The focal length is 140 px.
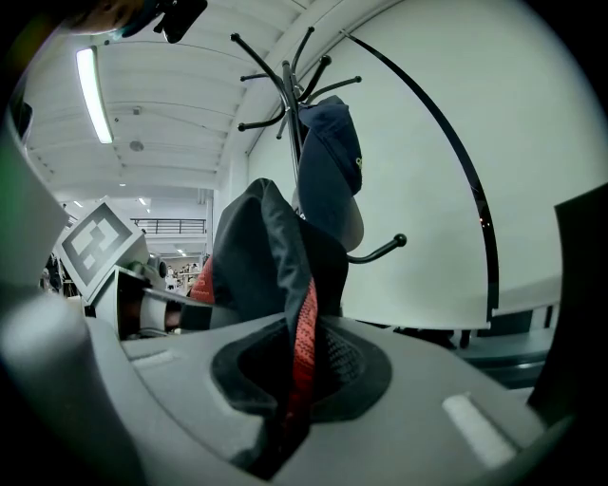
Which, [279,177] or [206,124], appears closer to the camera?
[279,177]

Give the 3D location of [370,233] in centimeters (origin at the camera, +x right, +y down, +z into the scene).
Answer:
(24.8, -3.6, 52.1)

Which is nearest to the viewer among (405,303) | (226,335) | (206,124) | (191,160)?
(226,335)

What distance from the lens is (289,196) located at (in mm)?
947

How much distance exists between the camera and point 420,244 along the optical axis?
38.3cm

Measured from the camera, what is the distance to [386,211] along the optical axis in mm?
470

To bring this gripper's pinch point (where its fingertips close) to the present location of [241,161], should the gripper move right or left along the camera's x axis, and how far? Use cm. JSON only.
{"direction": "left", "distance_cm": 83.4}

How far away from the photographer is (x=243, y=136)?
146.9 centimetres

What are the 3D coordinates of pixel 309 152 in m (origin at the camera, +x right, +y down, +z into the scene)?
(0.004, -0.099, 0.143)

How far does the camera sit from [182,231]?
5898 mm

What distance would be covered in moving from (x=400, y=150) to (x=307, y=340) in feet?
2.012

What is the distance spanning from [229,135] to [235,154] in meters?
0.310

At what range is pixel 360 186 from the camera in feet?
0.611

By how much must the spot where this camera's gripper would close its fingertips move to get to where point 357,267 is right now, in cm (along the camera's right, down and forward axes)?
(22.1, 4.9, 45.6)

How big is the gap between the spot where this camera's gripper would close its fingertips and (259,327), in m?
0.035

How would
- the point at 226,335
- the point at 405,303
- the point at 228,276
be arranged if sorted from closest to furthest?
1. the point at 226,335
2. the point at 228,276
3. the point at 405,303

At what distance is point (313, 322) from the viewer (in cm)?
8.7

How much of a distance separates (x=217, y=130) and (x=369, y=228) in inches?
92.10

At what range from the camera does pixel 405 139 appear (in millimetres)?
386

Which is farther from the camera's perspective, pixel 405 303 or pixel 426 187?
pixel 405 303

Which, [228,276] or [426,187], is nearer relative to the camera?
[228,276]

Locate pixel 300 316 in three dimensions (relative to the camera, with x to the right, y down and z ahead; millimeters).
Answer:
(-3, 48, 87)

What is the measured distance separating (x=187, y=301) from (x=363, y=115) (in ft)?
2.712

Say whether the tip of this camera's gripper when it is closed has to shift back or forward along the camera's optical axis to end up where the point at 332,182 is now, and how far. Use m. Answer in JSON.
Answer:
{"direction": "forward", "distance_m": 0.048}

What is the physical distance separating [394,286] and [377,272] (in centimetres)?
7.9

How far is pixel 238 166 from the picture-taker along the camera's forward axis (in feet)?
5.368

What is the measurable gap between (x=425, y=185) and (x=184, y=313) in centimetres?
59.5
